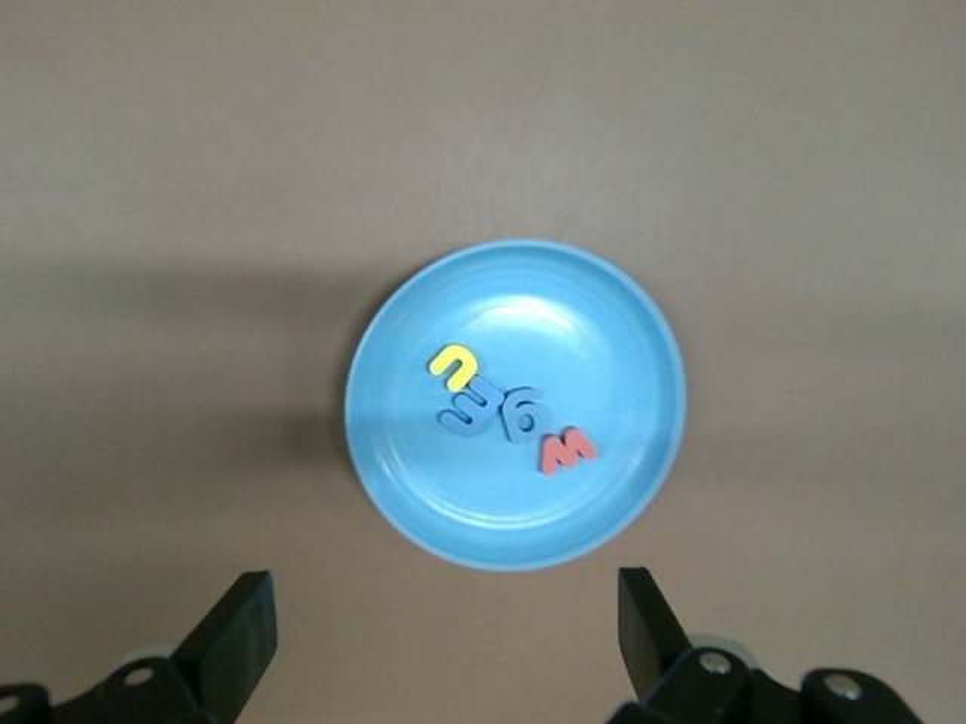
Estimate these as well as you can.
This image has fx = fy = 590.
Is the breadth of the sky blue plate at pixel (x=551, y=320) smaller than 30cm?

Yes.

